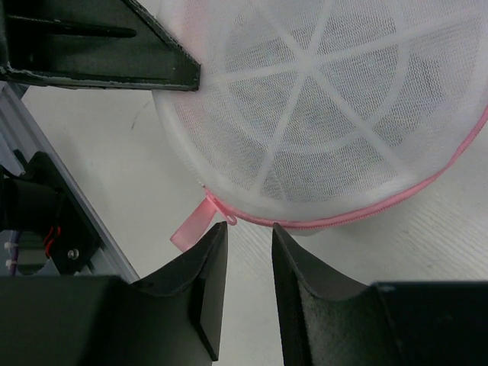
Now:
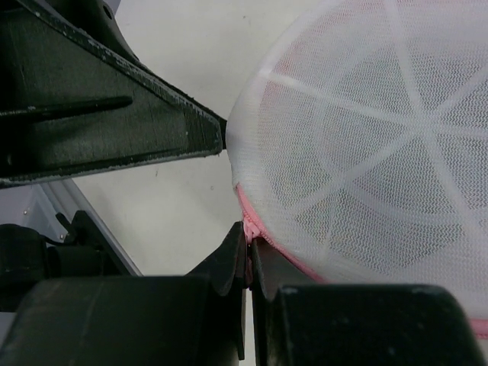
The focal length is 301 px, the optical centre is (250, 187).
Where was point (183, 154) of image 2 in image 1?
moved
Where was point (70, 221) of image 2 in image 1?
[28, 160]
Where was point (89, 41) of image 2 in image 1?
moved
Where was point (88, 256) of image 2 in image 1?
[46, 195]
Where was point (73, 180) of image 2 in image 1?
[36, 121]
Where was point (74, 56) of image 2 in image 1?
out of view
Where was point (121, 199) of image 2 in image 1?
[90, 146]
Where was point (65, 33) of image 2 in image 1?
out of view
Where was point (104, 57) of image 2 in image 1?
moved
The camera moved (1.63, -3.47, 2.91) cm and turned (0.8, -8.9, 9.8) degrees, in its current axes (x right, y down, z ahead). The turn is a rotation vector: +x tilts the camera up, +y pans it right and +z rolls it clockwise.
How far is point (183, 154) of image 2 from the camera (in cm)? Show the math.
Same point in image 1: it moved, so can't triangulate
Depth by eye ≈ 10.9 cm
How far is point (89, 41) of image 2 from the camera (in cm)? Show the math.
Same point in image 1: it moved, so can't triangulate
Depth by eye ≈ 10.1 cm
